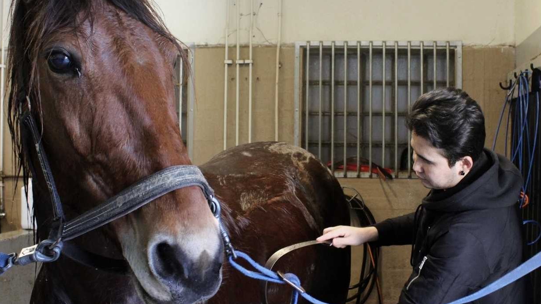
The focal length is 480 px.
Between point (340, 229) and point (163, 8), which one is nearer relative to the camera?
point (340, 229)

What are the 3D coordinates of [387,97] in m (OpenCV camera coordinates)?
(0.92, -0.43, 3.71)

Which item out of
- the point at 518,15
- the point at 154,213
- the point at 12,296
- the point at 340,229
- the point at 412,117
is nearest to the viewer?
the point at 154,213

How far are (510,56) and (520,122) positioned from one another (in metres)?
0.91

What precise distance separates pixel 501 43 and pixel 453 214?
2.83 metres

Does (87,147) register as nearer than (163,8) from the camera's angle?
Yes

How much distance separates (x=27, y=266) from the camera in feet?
8.88

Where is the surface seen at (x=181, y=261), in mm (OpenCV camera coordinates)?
(-153, 191, 832)

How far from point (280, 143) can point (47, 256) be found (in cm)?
175

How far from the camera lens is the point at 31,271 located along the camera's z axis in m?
2.73

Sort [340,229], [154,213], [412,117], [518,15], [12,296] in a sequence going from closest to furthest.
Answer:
1. [154,213]
2. [412,117]
3. [340,229]
4. [12,296]
5. [518,15]

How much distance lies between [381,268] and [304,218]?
176 centimetres

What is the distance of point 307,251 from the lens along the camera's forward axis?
1.98 m

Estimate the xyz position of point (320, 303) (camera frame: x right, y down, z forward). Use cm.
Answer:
(12, 36, 111)

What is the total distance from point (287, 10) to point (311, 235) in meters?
2.29

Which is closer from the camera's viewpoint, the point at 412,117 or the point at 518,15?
the point at 412,117

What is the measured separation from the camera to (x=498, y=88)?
11.6ft

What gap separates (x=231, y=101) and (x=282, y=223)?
2.11 meters

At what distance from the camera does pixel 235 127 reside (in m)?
3.82

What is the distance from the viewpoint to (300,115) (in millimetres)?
3768

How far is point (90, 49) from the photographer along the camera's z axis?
982mm

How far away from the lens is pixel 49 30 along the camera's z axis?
3.33ft

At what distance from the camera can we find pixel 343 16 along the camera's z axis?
3754 millimetres
